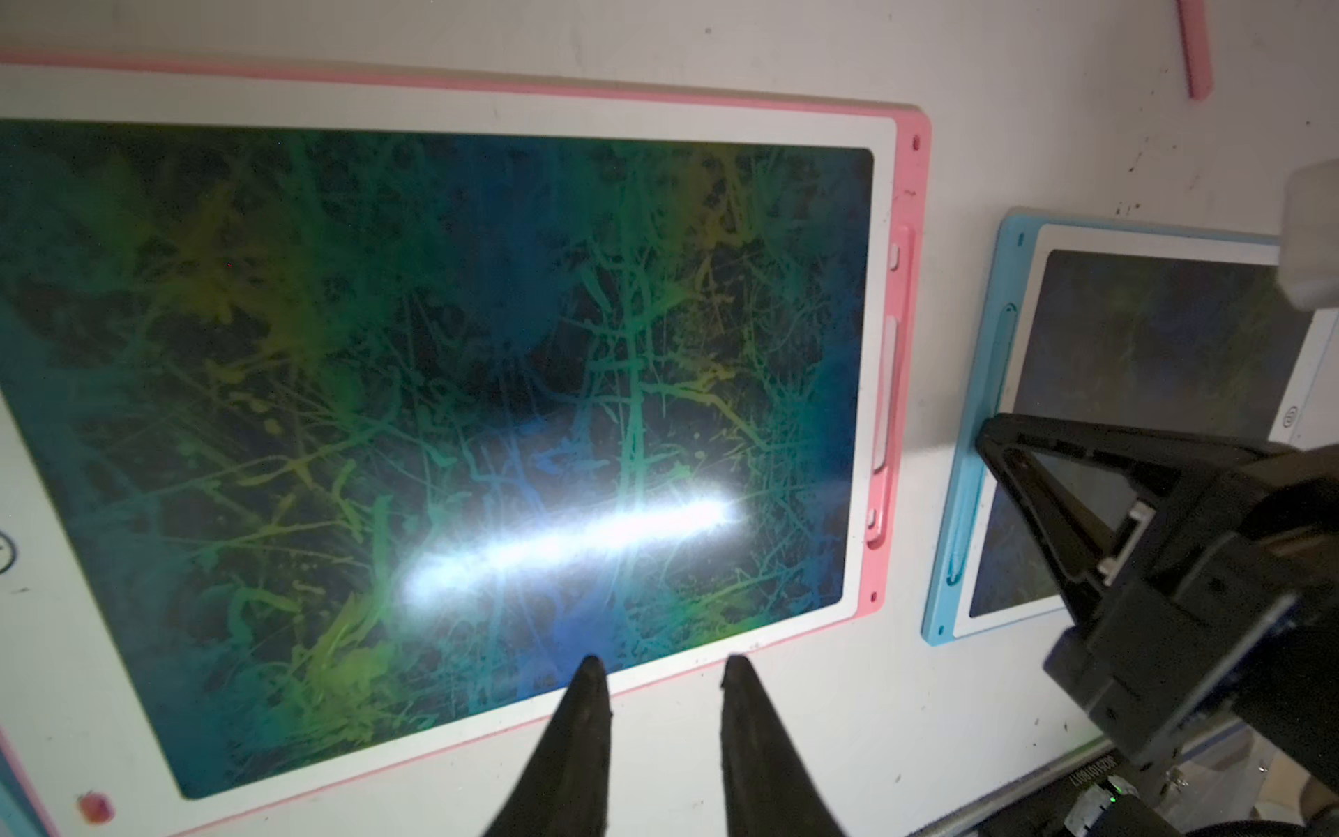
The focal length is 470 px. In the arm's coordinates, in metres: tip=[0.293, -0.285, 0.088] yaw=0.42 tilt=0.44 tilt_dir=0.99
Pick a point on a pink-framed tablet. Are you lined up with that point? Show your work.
Pink-framed tablet: pixel (436, 363)
Spot straight below the gripper: (590, 525)
Error right in the picture ≈ -0.042 m
Error up in the picture ≈ 0.054 m
Picture right, in the arm's axes = (cos(yaw), sin(yaw)) = (cos(0.42), sin(0.42)) = (0.913, 0.408)
Picture up, in the arm's axes = (-sin(yaw), cos(yaw)) = (-0.408, 0.913)
Move = error right × picture right + error up × picture up = -0.042 × (0.913, 0.408) + 0.054 × (-0.408, 0.913) = (-0.060, 0.032) m
Goal = tip + move = (0.293, -0.285) + (-0.060, 0.032) = (0.233, -0.253) m
Distance to move = √((-0.060)² + 0.032²) = 0.068 m
Lined up (within 0.02 m)? 0.068 ≥ 0.02, so no
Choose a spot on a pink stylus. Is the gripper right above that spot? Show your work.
Pink stylus: pixel (1195, 51)
Spot straight below the gripper: (590, 525)
Error right in the picture ≈ 0.262 m
Error up in the picture ≈ 0.165 m
Picture right, in the arm's axes = (cos(yaw), sin(yaw)) = (cos(0.42), sin(0.42)) = (0.913, 0.408)
Picture up, in the arm's axes = (-sin(yaw), cos(yaw)) = (-0.408, 0.913)
Move = error right × picture right + error up × picture up = 0.262 × (0.913, 0.408) + 0.165 × (-0.408, 0.913) = (0.172, 0.258) m
Goal = tip + move = (0.293, -0.285) + (0.172, 0.258) = (0.465, -0.027) m
Distance to move = √(0.172² + 0.258²) = 0.310 m
Lined up (within 0.02 m)? 0.310 ≥ 0.02, so no
